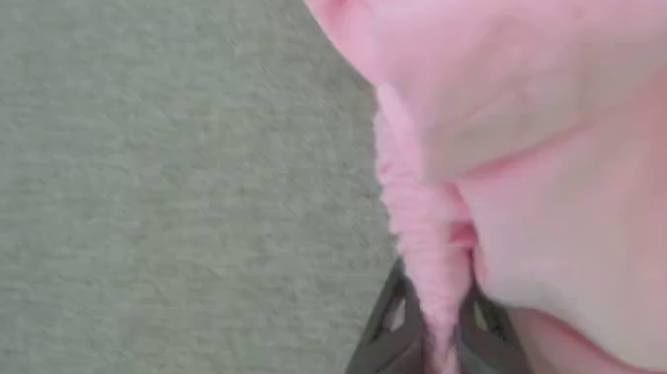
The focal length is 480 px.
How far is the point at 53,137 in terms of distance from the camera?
0.15 m

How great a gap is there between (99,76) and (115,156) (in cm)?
2.3

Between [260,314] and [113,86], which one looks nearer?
[260,314]

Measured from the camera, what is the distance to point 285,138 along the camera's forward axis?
4.78 inches

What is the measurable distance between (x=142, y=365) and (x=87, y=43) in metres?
0.09

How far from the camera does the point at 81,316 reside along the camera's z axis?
137mm

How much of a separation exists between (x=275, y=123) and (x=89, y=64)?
57mm

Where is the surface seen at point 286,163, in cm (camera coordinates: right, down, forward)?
(-1.1, -0.6, 12.0)

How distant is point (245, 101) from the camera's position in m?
0.13

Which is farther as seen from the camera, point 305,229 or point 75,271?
point 75,271

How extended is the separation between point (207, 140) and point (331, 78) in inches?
1.36

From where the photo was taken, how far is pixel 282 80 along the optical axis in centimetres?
12.4

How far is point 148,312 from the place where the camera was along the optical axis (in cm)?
13.0

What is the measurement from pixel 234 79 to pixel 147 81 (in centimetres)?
2.5

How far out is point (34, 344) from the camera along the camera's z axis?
0.14 meters

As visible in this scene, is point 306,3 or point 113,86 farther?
point 113,86

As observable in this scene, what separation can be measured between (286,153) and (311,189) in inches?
0.43

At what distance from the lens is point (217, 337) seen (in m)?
0.12

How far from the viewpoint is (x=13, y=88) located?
15.3 centimetres

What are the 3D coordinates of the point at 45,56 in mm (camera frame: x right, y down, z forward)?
(-77, -36, 151)

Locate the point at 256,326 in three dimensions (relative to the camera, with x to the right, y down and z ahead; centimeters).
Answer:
(-1.8, 3.3, 11.9)
